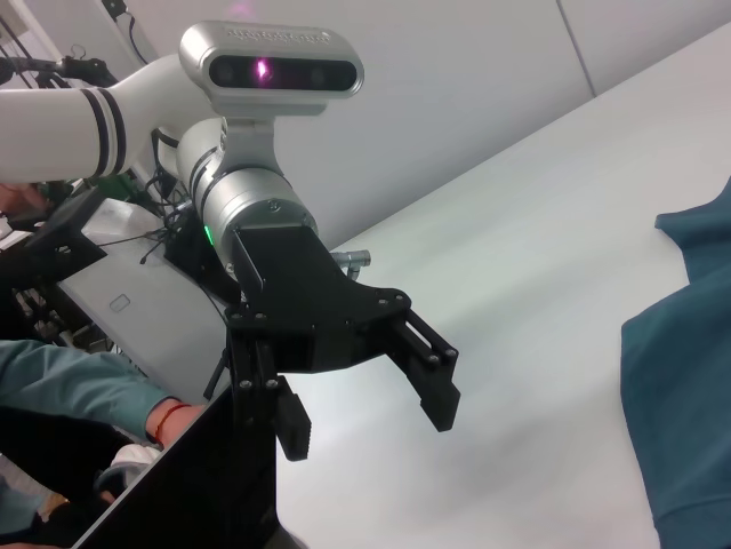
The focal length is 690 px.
For pixel <478, 56> and pixel <653, 412>, which is farther from the camera? Tell me briefly.
Pixel <478, 56>, I'd say.
Depth of pixel <658, 375> from the viewer? Answer in a sentence.
It's 35.8 cm away.
Going by depth from the camera, is pixel <520, 515> the nearer one relative to pixel <540, 348>? Yes or no?
Yes
Not the pixel distance, the real one: how far is pixel <520, 515> from pixel <173, 31>? Tell me briefly.
~60.2 cm
How far do you reckon pixel <653, 412> is from pixel <478, 56>? Tell me briefly.
roughly 53.2 cm
Which is closer: pixel <173, 31>, pixel <335, 463>? Answer in a sentence.
It looks like pixel <335, 463> is nearer.
Pixel <540, 348> and pixel <658, 375>: distance? Answer in a sentence.
That's roughly 9.4 cm.
